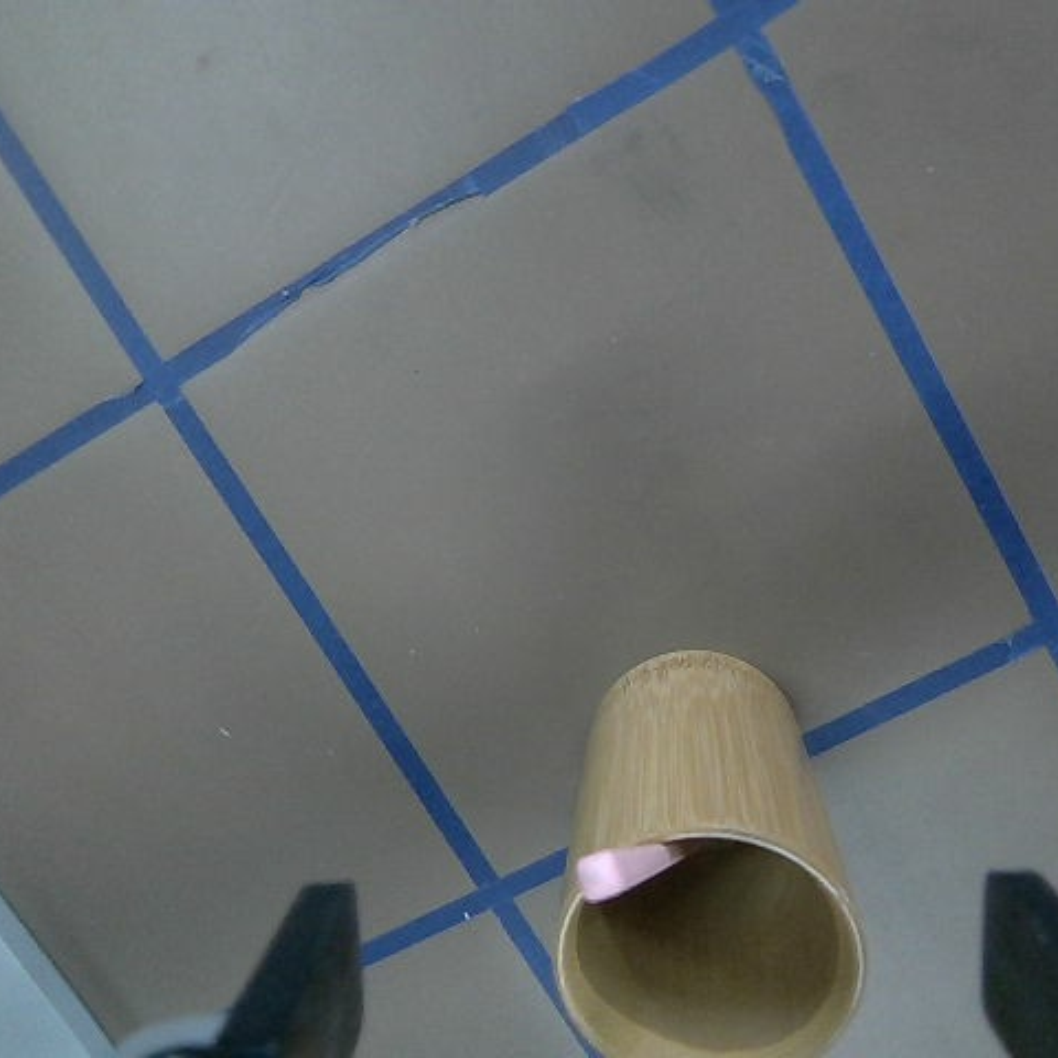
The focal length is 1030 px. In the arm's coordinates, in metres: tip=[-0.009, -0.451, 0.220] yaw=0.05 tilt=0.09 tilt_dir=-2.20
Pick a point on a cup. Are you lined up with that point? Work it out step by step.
Cup: at (728, 957)
Spot straight below the gripper: (656, 575)
Gap right in the image ≈ 0.022 m
Gap up in the image ≈ -0.106 m
Image right, in the arm's axes = (cos(yaw), sin(yaw)) = (cos(0.05), sin(0.05)) = (0.999, 0.050)
Image up, in the arm's axes = (-sin(yaw), cos(yaw)) = (-0.050, 0.999)
Move = gap right * image right + gap up * image up = 0.022 * (0.999, 0.050) + (-0.106) * (-0.050, 0.999) = (0.027, -0.105) m
Goal = tip + move = (-0.009, -0.451) + (0.027, -0.105) = (0.018, -0.556) m
Distance to move = sqrt(0.027^2 + (-0.105)^2) = 0.108 m
Lined up (within 0.02 m)? 0.108 >= 0.02, so no
